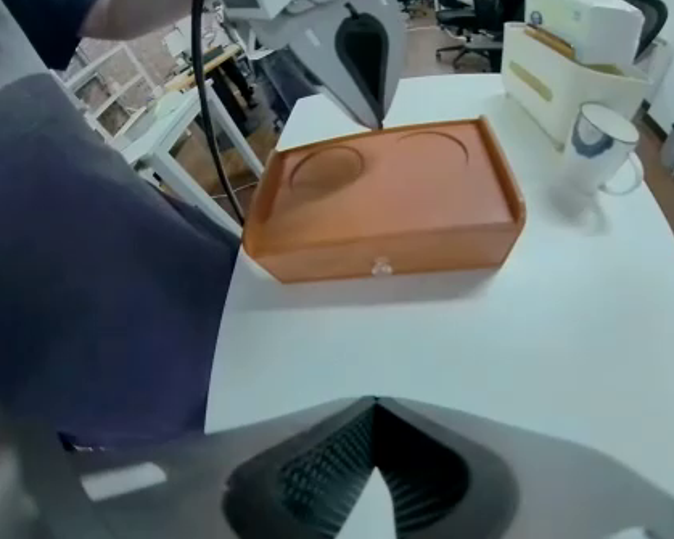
Input: distance the surface at (525,198) and the surface at (404,330)
Give it in mm. Leave out the unit.
Output: 203
Input: Kindly provide the distance between the surface at (578,127) and the surface at (575,430). Give it in mm. Leave out the unit.
Output: 294
Input: Give the depth of the surface at (578,127) relative to the camera. Give it in mm. Leave out the unit.
Output: 158
Input: closer to camera: the surface at (237,422) or the surface at (575,430)?
Output: surface at (575,430)
Input: Is the surface at (525,198) nearer to the camera than the surface at (530,325), or the other way round?
Output: surface at (530,325)
Input: depth from camera for the surface at (422,361)
Give it in mm. Leave out the unit.
Output: 190
